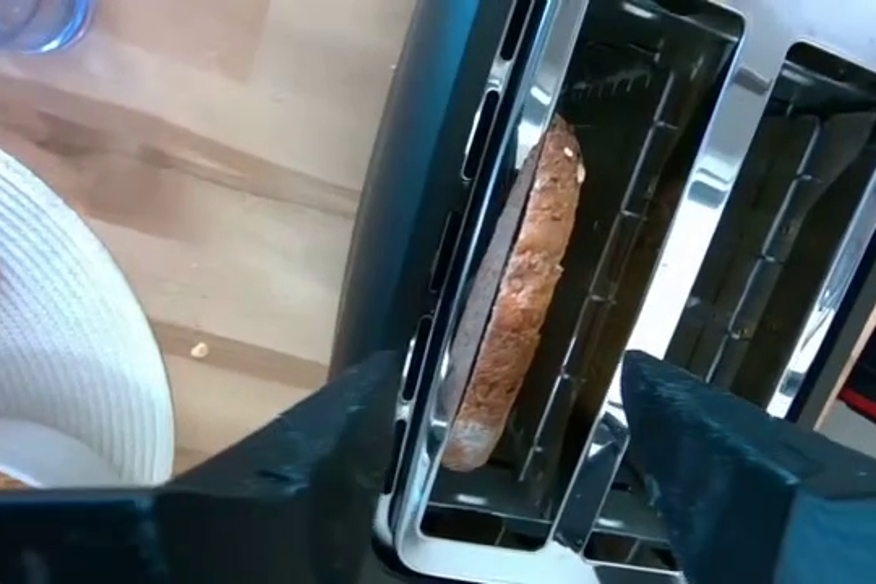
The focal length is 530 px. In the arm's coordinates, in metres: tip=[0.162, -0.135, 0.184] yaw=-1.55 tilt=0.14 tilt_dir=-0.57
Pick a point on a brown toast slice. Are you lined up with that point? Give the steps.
Brown toast slice: pixel (519, 292)
Where the gripper would land: (523, 380)
Error right in the picture ≈ -0.002 m
Error up in the picture ≈ 0.019 m
Picture right, in the arm's axes = (cos(yaw), sin(yaw)) = (cos(-1.55), sin(-1.55)) = (0.021, -1.000)
Picture up, in the arm's axes = (-sin(yaw), cos(yaw)) = (1.000, 0.021)
Move = error right * picture right + error up * picture up = -0.002 * (0.021, -1.000) + 0.019 * (1.000, 0.021) = (0.019, 0.002) m
New position = tip + move = (0.162, -0.135) + (0.019, 0.002) = (0.181, -0.133) m
Length of the move = sqrt(0.019^2 + 0.002^2) = 0.019 m
Lined up (within 0.02 m)? 0.019 < 0.02, so yes
